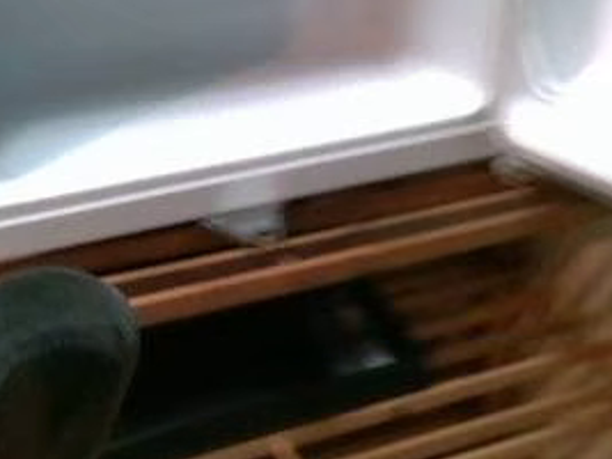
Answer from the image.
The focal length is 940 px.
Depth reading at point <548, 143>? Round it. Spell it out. forty-six centimetres
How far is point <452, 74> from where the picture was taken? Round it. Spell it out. sixty-four centimetres
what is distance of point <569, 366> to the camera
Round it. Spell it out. seventy-five centimetres
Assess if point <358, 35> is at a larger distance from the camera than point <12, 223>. yes
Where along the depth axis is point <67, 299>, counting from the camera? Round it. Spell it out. nine centimetres
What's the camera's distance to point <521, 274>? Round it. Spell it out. eighty-two centimetres
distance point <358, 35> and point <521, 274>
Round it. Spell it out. twenty-six centimetres
